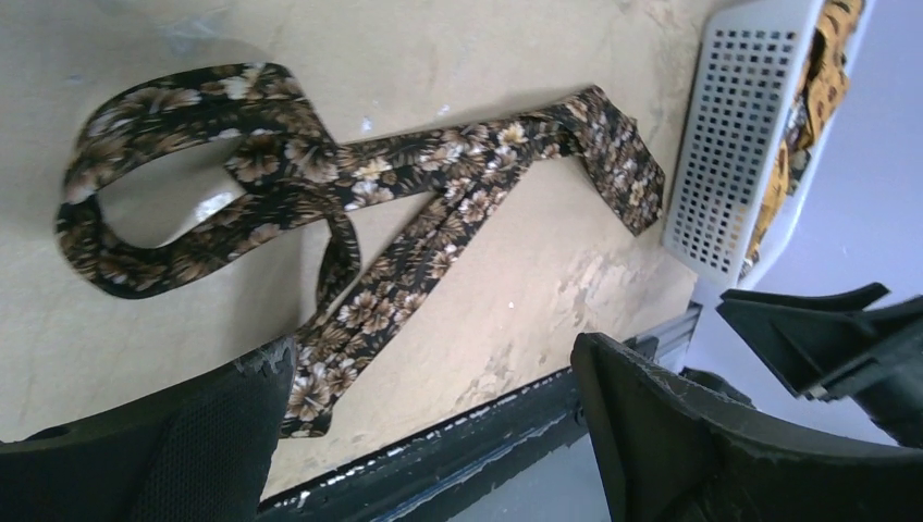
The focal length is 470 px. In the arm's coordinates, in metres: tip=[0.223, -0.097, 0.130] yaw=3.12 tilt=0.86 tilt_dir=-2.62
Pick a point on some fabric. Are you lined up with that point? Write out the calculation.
Fabric: pixel (309, 178)
Spot straight below the gripper: (274, 240)
Offset right in the image: about 0.014 m
Offset up in the image: about 0.031 m
Image right, in the arm's axes = (cos(yaw), sin(yaw)) = (cos(3.12), sin(3.12)) = (-1.000, 0.022)
Image up, in the arm's axes = (-sin(yaw), cos(yaw)) = (-0.022, -1.000)
Move = offset right * image right + offset up * image up = 0.014 * (-1.000, 0.022) + 0.031 * (-0.022, -1.000) = (-0.015, -0.031) m
Goal = tip + move = (0.223, -0.097) + (-0.015, -0.031) = (0.208, -0.128) m
Length of the move = sqrt((-0.015)^2 + (-0.031)^2) = 0.034 m
Lined up (within 0.02 m)? 0.034 >= 0.02, so no
